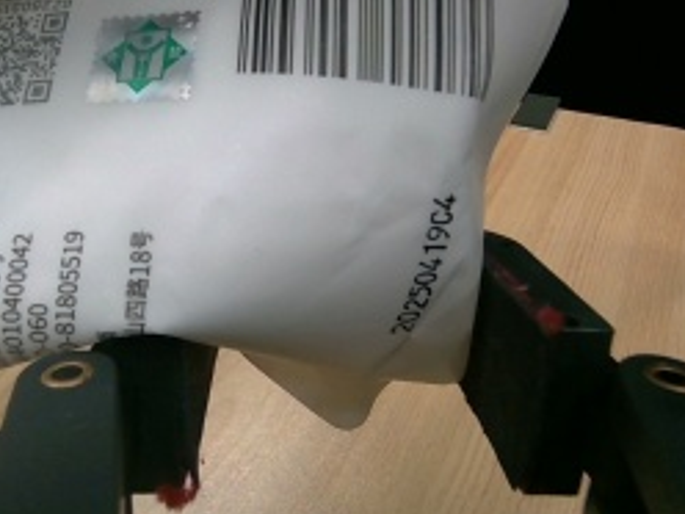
Who's closer to the camera, the spot at pixel (34, 261) or the spot at pixel (614, 156)?
The spot at pixel (34, 261)

Who's closer to the camera, the spot at pixel (236, 17) or the spot at pixel (371, 418)?
The spot at pixel (236, 17)

Distance of the spot at pixel (255, 48) from the lens? No need to be exact. Don't use digits.
Six centimetres

How far does the camera sit from the spot at pixel (34, 291)? No need to be exact. Don't use digits.
Six centimetres

